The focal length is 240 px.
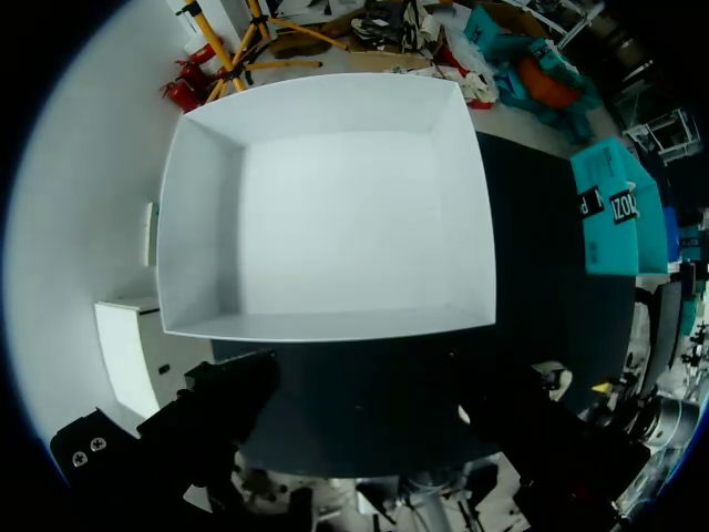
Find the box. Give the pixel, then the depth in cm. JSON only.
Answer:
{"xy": [321, 216], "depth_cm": 34.3}

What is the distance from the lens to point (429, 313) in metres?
0.298

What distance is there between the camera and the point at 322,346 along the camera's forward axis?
0.346 metres

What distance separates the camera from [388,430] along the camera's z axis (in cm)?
34.8

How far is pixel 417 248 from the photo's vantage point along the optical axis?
1.131ft

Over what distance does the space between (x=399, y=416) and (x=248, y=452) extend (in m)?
0.338

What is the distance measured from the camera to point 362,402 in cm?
34.7

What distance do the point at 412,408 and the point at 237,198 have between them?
0.464 m

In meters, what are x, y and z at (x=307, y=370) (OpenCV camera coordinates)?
(-0.085, 0.159, 0.347)

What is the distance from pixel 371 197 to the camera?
13.50 inches

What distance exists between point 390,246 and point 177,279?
307mm

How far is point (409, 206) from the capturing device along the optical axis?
343 mm

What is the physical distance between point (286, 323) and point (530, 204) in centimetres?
46.3

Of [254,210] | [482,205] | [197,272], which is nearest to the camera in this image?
[482,205]

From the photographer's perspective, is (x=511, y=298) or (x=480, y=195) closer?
(x=480, y=195)

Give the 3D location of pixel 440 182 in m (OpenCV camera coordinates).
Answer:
(0.124, -0.139, 0.331)

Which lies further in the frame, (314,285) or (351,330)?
(314,285)

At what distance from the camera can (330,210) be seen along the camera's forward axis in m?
0.343
